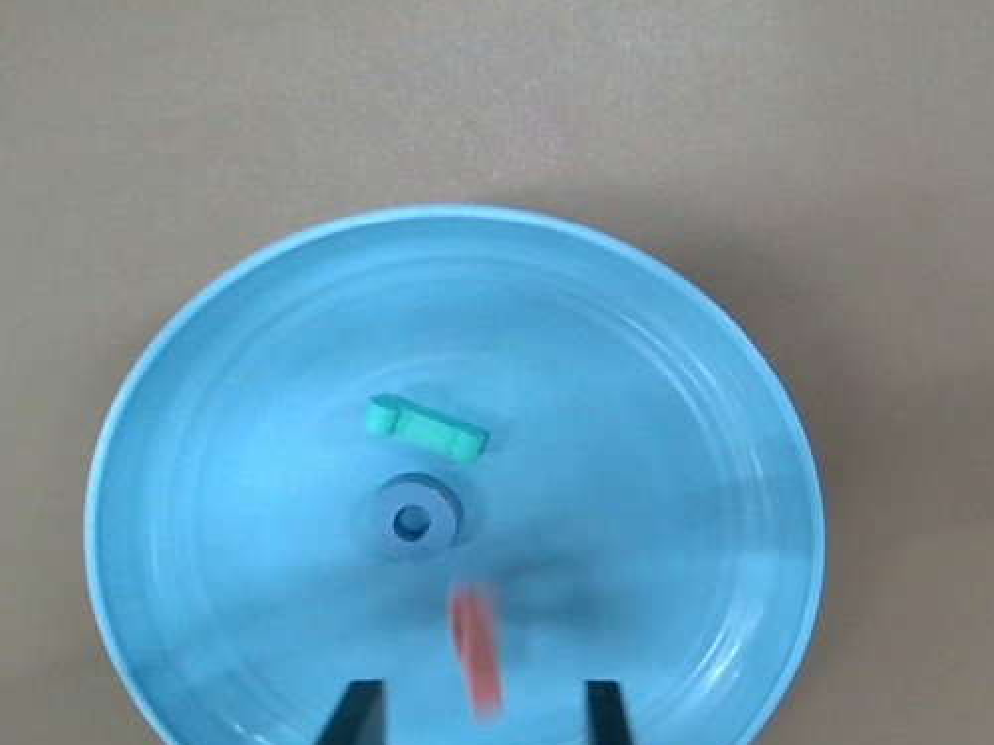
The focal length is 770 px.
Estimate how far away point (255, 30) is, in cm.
19.2
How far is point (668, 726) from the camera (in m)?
0.23
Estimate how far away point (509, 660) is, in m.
0.23
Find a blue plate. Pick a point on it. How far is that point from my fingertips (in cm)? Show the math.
Where the fingertips would meet: at (482, 722), depth ≈ 16.4 cm
Blue plate: at (247, 444), depth ≈ 21.2 cm
Forward = object depth - fingertip depth = 21.2 - 16.4 = 4.8 cm
Right of the fingertips ≈ -6.8 cm
Down from the fingertips ≈ -5.9 cm
Straight-line distance = √(forward² + right² + down²) = √(4.8² + (-6.8)² + (-5.9)²) = 10.2 cm
